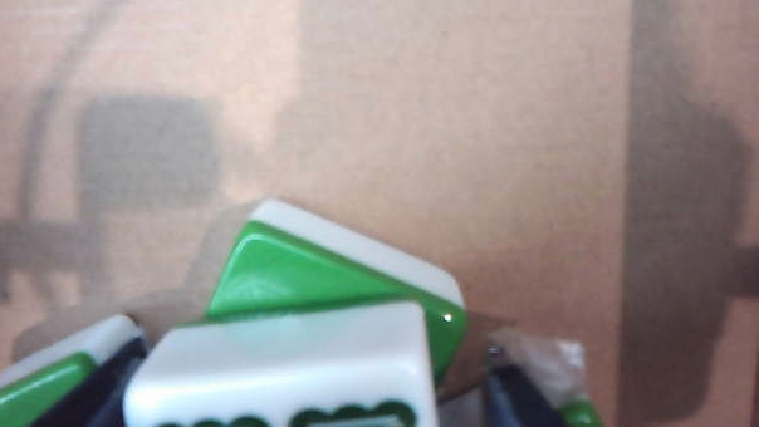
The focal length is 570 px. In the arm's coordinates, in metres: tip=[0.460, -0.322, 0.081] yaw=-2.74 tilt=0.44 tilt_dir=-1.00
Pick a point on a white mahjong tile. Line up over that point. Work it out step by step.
White mahjong tile: at (284, 372)
Going straight down, the gripper lands at: (311, 361)
Error right in the image ≈ -0.001 m
Error up in the image ≈ 0.007 m
Image right, in the arm's axes = (cos(yaw), sin(yaw)) = (cos(-2.74), sin(-2.74)) = (-0.920, -0.391)
Image up, in the arm's axes = (-sin(yaw), cos(yaw)) = (0.391, -0.920)
Move = error right × image right + error up × image up = -0.001 × (-0.920, -0.391) + 0.007 × (0.391, -0.920) = (0.004, -0.006) m
Goal = tip + move = (0.460, -0.322) + (0.004, -0.006) = (0.464, -0.328) m
Distance to move = √(0.004² + (-0.006)²) = 0.007 m
Lined up before the move (within 0.02 m)? 0.007 < 0.02, so yes
